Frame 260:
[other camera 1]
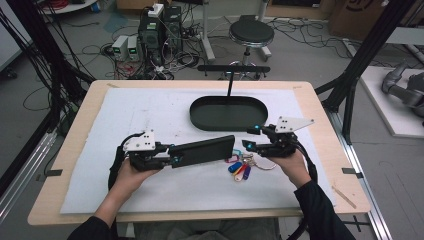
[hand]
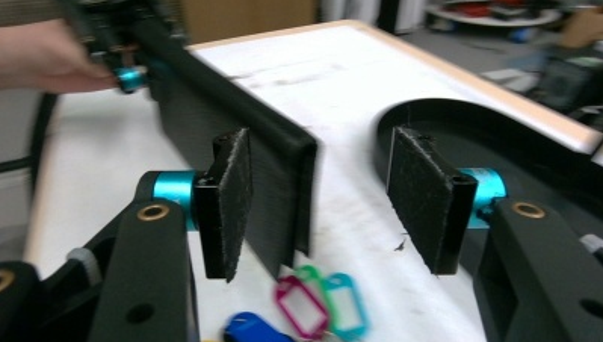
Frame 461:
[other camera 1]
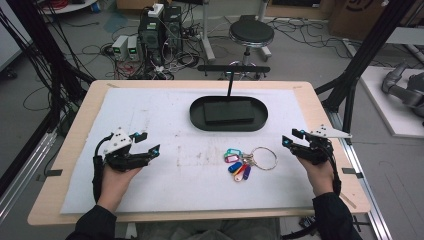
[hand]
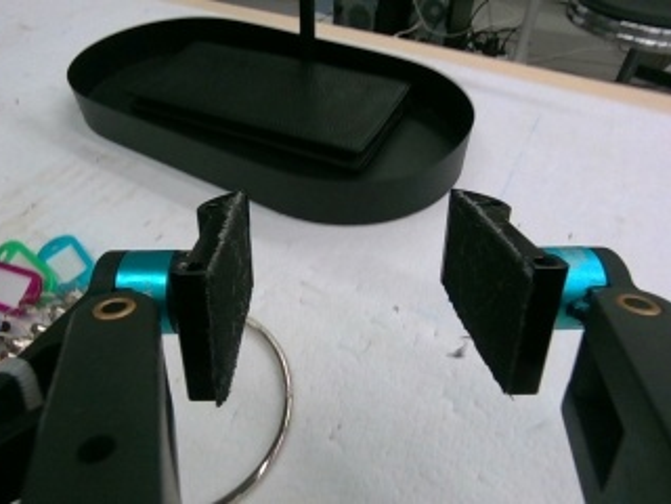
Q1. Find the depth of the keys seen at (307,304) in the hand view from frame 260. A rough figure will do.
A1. Roughly 8 inches from the viewpoint.

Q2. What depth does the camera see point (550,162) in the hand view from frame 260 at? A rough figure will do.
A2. 12 inches, roughly.

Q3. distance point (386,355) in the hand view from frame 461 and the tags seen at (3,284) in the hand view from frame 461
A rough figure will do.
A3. Around 7 inches, point to point.

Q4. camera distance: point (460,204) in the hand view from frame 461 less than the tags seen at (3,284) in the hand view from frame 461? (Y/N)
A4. Y

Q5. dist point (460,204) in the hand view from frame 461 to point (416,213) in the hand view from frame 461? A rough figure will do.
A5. Around 6 inches.

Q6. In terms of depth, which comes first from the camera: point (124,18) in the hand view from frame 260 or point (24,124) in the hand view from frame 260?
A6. Should be point (124,18) in the hand view from frame 260.

